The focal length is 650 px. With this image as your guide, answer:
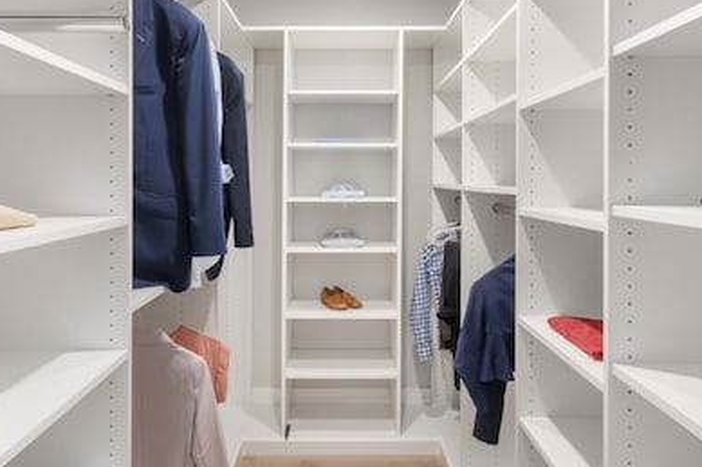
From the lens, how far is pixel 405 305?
3.84 m

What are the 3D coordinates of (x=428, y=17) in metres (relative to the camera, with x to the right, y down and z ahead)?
(0.45, -1.26, 3.76)

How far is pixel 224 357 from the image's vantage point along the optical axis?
260 centimetres

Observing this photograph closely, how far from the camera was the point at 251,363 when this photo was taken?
12.8 feet

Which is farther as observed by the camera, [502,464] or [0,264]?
[502,464]

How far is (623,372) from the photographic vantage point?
1.21 metres

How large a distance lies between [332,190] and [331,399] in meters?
1.27

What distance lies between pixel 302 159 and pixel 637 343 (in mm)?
2835

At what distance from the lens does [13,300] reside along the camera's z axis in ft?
4.88

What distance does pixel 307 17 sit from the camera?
12.3 ft

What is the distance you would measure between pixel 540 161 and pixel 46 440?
1482 mm

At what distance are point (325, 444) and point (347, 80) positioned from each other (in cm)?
210

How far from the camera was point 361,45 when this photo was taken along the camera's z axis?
12.3ft

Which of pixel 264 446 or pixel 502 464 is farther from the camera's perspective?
pixel 264 446

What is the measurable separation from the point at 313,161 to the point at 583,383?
92.3 inches

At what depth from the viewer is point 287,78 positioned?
3432mm

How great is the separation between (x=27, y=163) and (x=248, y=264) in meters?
2.45

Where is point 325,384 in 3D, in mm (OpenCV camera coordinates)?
(-153, 917, 3916)

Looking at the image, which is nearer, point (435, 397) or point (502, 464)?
point (502, 464)

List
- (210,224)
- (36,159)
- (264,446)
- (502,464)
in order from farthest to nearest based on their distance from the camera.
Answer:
(264,446)
(502,464)
(210,224)
(36,159)

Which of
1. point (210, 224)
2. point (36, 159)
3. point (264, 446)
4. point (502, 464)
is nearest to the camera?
point (36, 159)

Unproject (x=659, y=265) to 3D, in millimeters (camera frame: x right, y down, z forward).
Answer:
(591, 62, 1235)

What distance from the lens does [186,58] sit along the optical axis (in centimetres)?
175
